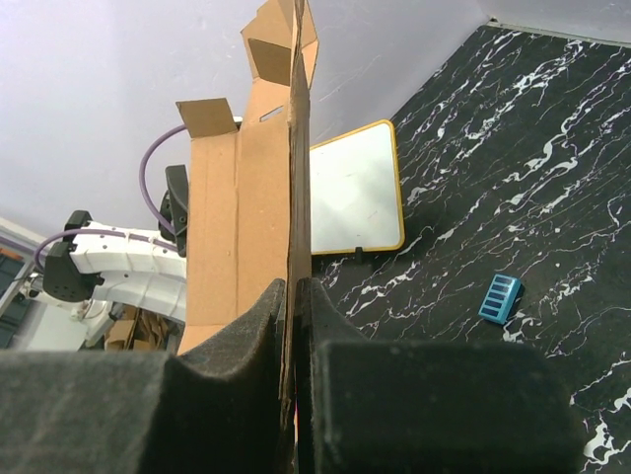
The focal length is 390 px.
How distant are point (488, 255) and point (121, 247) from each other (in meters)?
0.51

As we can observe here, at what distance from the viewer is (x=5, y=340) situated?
7.918 feet

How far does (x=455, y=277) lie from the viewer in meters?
0.55

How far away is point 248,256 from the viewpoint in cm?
30.4

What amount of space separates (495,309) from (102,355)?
19.70 inches

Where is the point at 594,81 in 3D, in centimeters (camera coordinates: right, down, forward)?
(39.8, -22.8, 54.9)

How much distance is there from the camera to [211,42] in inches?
29.25

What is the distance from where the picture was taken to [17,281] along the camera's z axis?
100.3cm

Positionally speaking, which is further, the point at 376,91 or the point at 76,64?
the point at 376,91

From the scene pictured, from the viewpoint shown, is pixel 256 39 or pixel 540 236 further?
pixel 540 236

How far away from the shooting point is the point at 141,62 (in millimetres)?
732

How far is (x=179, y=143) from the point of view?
831 mm

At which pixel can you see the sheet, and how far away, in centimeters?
(237, 226), 31.7 centimeters

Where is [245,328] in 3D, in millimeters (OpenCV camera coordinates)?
(-17, 21, 93)

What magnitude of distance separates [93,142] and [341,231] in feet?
1.78

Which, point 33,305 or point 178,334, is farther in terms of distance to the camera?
point 33,305

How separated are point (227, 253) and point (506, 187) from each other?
440mm

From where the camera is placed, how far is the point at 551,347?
41.6cm
